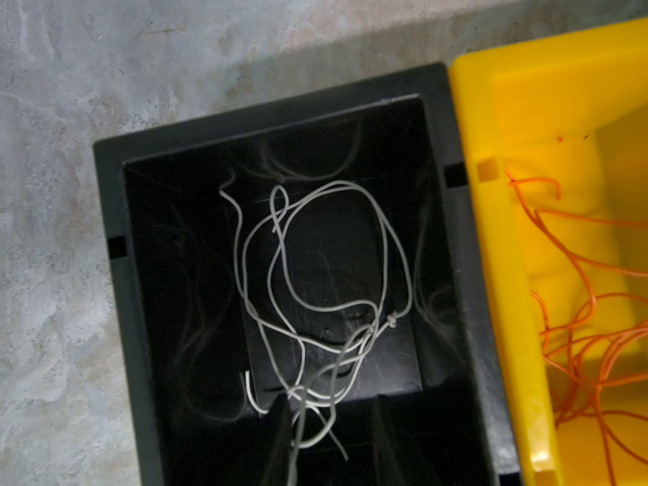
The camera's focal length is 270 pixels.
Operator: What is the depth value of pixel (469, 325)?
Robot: 8.1cm.
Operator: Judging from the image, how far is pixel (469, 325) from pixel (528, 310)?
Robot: 1.8cm.
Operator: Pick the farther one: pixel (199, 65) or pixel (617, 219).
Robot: Pixel (199, 65).
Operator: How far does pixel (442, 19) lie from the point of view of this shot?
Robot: 16.5cm.
